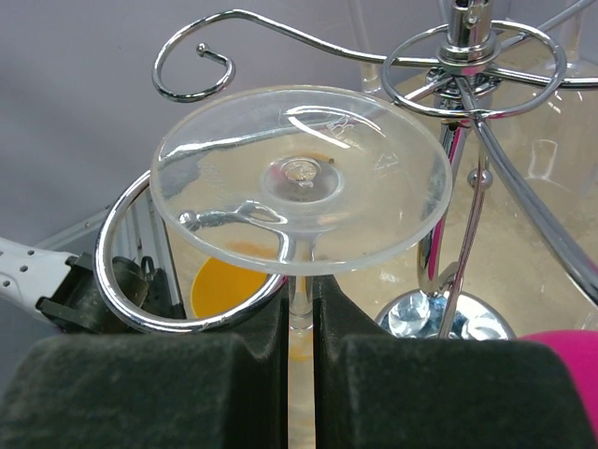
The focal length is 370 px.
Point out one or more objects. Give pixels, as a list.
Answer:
- clear wine glass [301,178]

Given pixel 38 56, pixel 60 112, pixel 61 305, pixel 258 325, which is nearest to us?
pixel 258 325

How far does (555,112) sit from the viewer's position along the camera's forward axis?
0.518 metres

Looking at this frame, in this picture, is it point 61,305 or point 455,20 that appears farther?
point 61,305

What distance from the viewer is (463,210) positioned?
0.462m

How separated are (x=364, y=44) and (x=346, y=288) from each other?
43.4 centimetres

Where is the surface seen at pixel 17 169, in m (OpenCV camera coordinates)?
(-0.440, -0.091, 0.553)

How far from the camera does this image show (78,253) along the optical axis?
23.98 inches

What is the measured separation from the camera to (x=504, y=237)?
42.8cm

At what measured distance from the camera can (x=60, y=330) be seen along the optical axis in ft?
1.222

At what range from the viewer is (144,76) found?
1.742 ft

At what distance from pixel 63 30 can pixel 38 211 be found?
0.992 feet

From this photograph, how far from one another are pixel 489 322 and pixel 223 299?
26.1 centimetres

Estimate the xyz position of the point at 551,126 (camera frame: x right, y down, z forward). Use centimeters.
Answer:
(34.4, -14.3, 50.6)

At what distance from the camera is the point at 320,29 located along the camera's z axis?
582 millimetres

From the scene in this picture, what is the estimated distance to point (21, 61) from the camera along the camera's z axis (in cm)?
46.7

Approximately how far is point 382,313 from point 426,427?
1.264 ft

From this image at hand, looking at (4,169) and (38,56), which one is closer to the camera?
(38,56)
